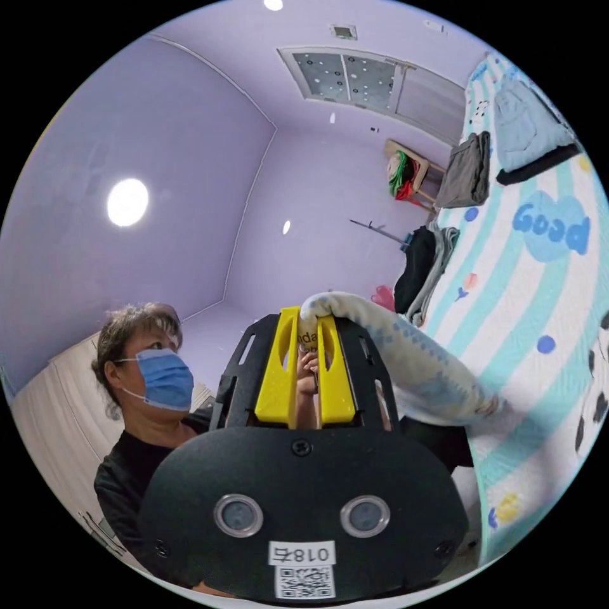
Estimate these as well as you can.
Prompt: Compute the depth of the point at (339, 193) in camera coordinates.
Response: 199.0 centimetres or so.

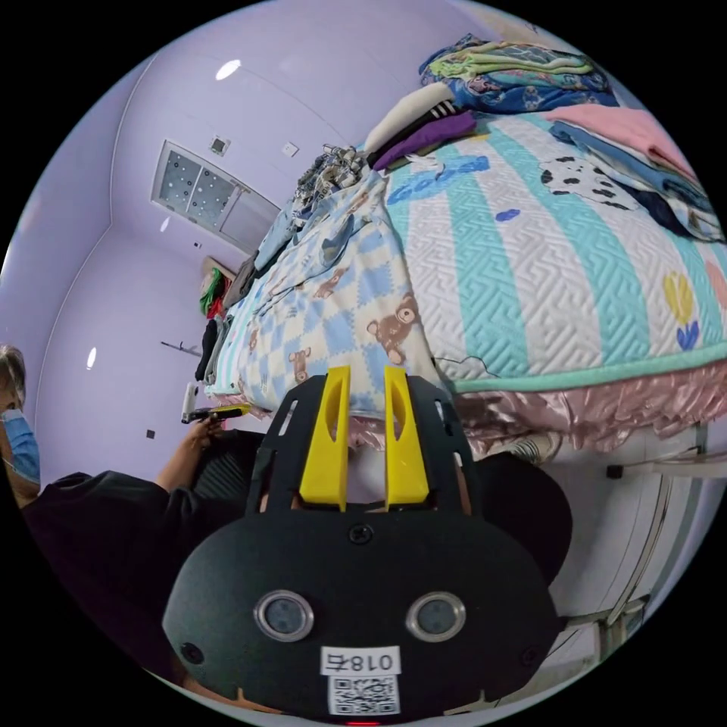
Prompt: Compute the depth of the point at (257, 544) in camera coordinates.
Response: 3.9 centimetres or so.

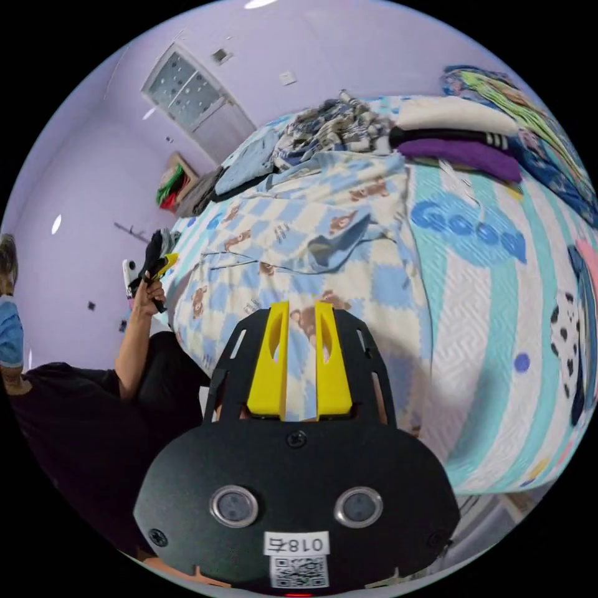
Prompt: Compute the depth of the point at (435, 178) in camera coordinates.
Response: 26.0 centimetres or so.

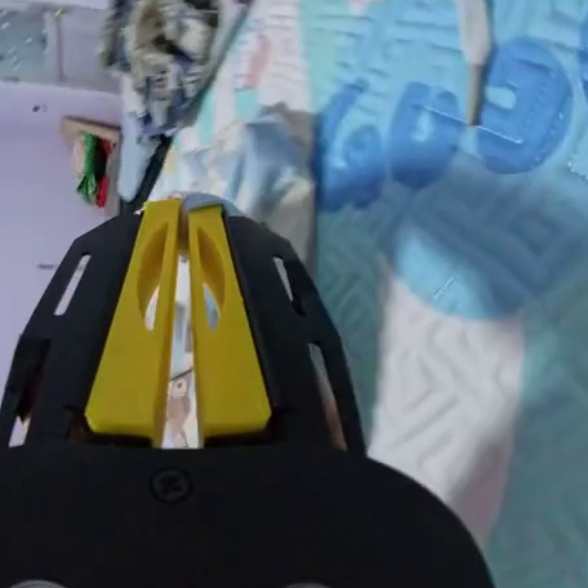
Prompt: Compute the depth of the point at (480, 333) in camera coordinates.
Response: 14.1 centimetres or so.

